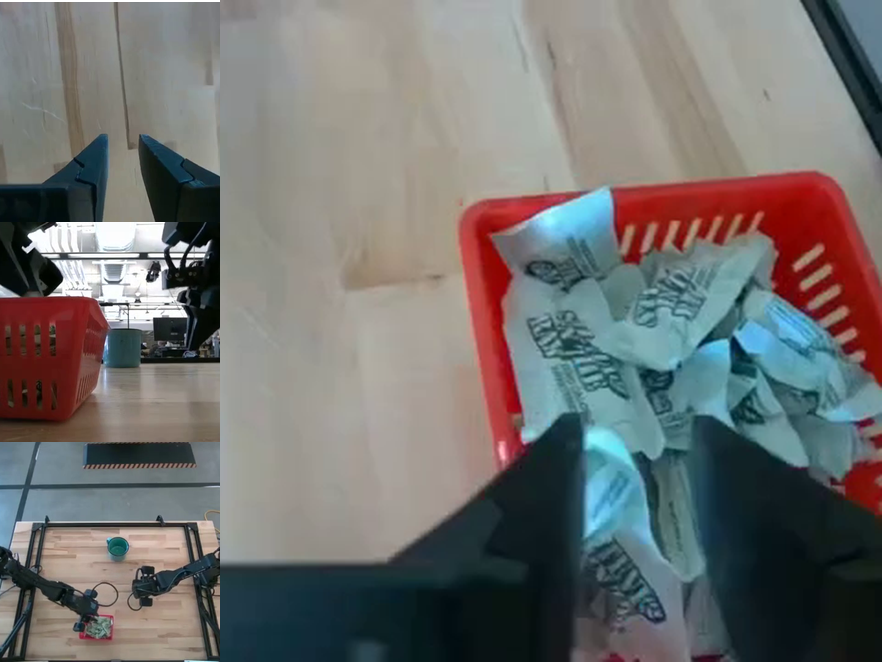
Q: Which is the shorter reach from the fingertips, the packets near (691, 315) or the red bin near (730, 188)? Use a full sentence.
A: Out of the packets near (691, 315) and the red bin near (730, 188), the TCP is closer to the packets.
